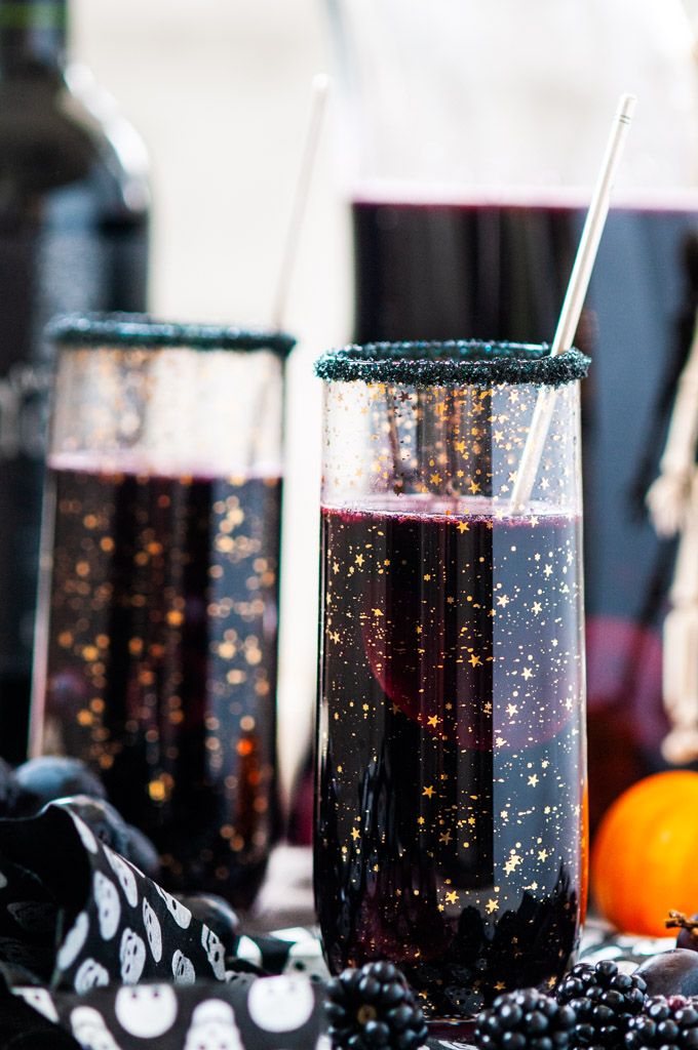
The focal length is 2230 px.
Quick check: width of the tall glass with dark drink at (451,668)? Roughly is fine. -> About 2 in
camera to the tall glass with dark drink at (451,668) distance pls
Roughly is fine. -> About 19 in
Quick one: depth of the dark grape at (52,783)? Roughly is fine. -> About 21 in
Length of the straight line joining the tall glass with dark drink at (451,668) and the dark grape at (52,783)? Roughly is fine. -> About 5 in
